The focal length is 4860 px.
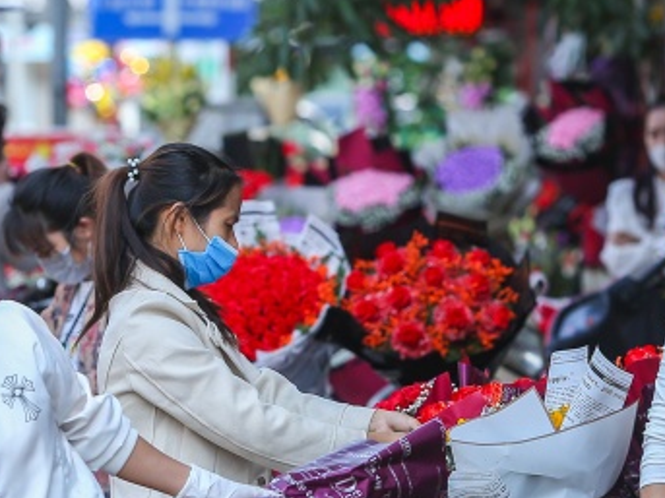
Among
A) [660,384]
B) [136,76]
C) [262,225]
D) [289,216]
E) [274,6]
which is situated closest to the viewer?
[660,384]

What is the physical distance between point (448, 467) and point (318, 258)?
198 inches

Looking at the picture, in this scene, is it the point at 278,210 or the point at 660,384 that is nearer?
the point at 660,384

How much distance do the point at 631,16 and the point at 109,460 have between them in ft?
51.3

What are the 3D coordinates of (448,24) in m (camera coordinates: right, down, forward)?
(0.62, -1.19, 25.82)

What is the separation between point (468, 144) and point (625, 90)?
0.91 m

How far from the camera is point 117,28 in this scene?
52.3 m

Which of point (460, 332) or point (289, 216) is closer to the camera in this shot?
point (460, 332)

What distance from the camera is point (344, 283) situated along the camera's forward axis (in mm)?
14920

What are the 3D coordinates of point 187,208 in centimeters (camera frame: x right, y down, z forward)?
(-33, -9, 1092)

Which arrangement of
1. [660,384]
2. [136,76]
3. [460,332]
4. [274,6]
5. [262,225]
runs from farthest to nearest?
1. [136,76]
2. [274,6]
3. [262,225]
4. [460,332]
5. [660,384]

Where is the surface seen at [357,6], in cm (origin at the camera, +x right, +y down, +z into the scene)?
(13, -127, 2554)

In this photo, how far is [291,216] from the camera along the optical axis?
19.2m

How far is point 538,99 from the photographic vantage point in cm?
2813

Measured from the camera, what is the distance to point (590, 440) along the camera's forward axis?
33.1 feet

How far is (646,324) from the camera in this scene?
55.9 feet

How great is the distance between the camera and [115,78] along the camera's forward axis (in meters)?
70.6

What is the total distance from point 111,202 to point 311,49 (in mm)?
15119

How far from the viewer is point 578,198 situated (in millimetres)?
23300

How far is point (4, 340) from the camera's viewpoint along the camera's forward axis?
9.62 meters

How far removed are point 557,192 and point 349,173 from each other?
156 cm

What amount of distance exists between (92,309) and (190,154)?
126 cm

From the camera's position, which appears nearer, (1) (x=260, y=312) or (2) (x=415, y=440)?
(2) (x=415, y=440)
